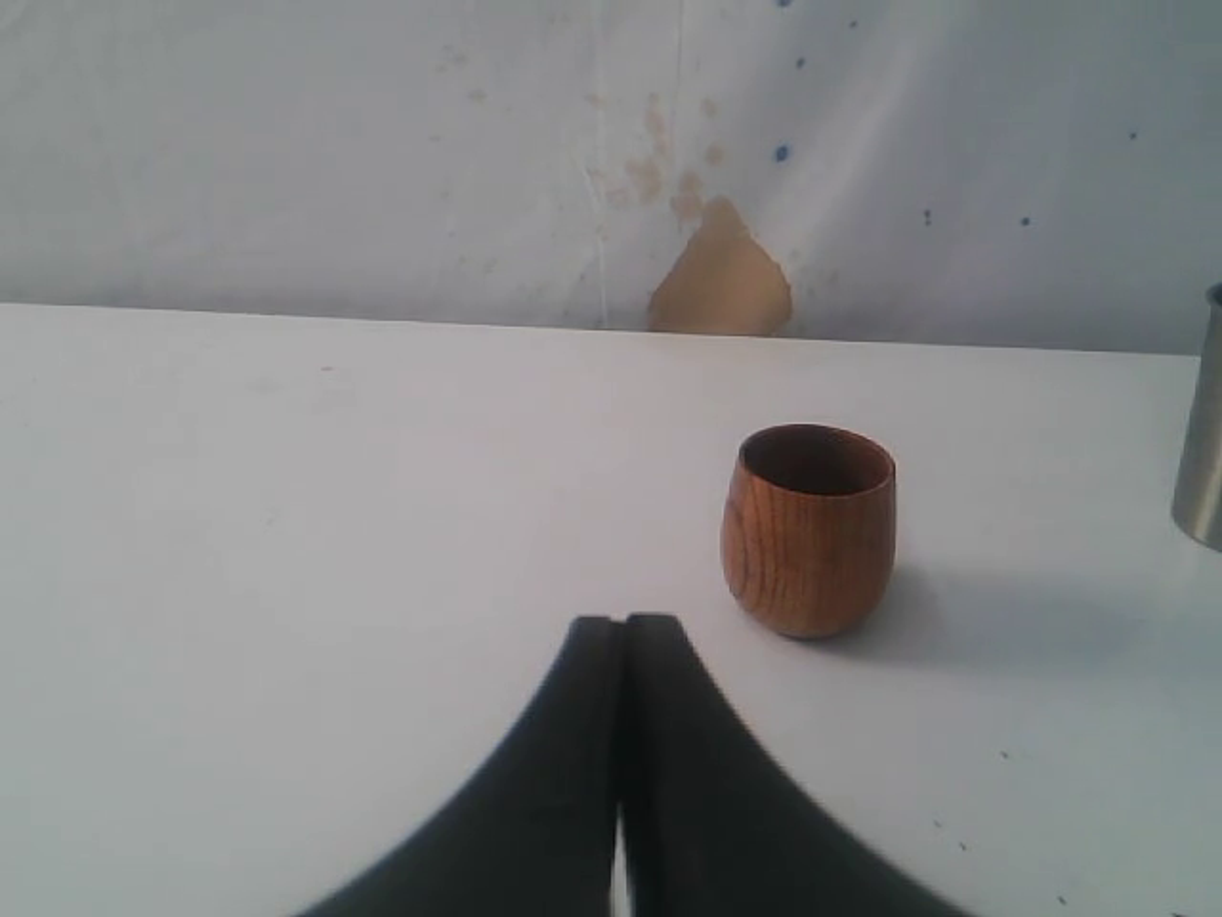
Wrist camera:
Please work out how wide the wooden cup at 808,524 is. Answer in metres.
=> 0.072 metres.
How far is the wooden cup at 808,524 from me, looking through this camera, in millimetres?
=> 381 millimetres.
